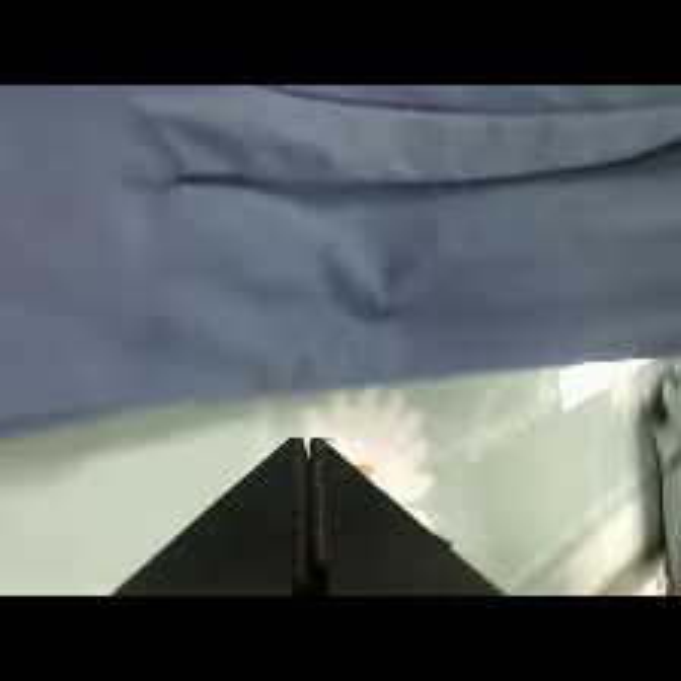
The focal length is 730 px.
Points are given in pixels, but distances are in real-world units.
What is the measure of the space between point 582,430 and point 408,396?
0.625 ft

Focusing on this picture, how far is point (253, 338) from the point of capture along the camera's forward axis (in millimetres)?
311

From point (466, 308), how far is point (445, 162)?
81 mm

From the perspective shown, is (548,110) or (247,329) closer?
(247,329)

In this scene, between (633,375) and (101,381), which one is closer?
(101,381)

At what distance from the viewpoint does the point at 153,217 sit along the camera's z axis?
27.5cm

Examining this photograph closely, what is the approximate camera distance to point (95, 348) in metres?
0.263

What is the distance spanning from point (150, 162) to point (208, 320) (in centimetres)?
6.5

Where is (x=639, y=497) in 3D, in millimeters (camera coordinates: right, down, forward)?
(258, 116, 583)

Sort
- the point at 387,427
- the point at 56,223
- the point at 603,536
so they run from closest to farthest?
the point at 56,223
the point at 387,427
the point at 603,536

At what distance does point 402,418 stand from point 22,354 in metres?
0.200

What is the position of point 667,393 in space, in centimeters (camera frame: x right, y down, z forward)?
(28.4, 3.3, 59.2)

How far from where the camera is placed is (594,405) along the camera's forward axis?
52.1 cm

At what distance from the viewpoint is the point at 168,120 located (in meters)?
0.276

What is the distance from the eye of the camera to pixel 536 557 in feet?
1.584

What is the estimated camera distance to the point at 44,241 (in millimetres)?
248

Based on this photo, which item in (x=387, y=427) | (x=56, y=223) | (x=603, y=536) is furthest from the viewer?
(x=603, y=536)

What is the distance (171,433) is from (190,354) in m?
0.032

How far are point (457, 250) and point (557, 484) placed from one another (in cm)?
19.5

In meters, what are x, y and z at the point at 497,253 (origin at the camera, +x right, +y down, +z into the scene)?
(0.102, -0.056, 0.416)

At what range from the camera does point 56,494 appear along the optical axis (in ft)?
0.844

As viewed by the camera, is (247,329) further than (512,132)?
No

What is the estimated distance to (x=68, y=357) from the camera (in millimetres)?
257
